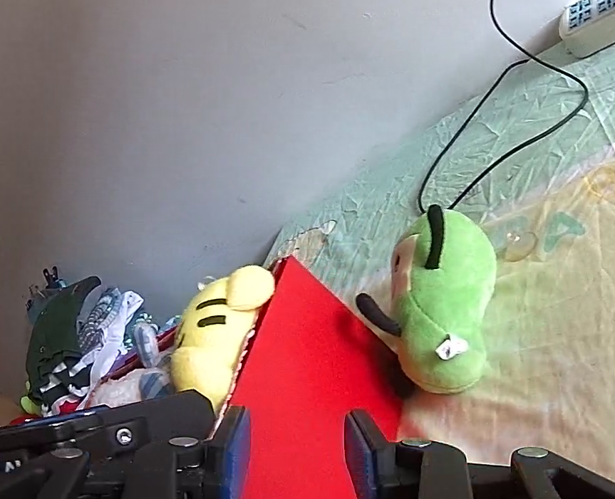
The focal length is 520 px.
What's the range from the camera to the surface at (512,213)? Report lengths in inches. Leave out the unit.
16.6
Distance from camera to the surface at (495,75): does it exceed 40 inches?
no
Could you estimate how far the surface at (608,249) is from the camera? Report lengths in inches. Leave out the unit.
12.2
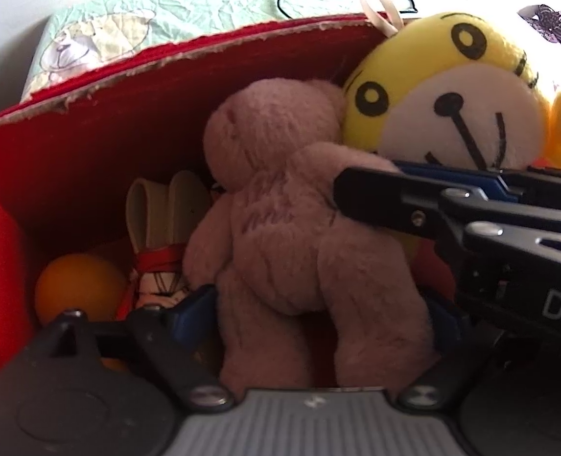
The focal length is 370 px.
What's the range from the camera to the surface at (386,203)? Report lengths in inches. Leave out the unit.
4.3
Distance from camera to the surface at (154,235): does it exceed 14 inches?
no
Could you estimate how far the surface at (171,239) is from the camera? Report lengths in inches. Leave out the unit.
7.1
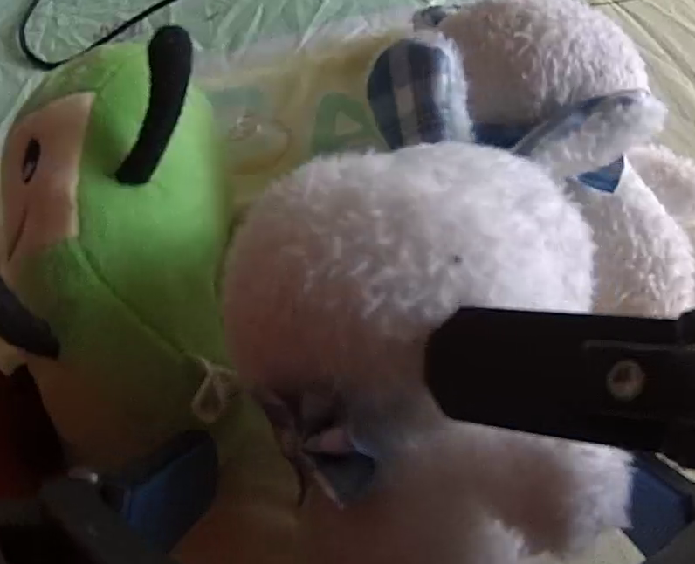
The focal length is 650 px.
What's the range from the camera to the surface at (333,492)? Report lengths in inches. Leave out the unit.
4.3
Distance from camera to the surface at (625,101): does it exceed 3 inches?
yes
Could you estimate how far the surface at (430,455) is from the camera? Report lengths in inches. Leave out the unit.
4.4
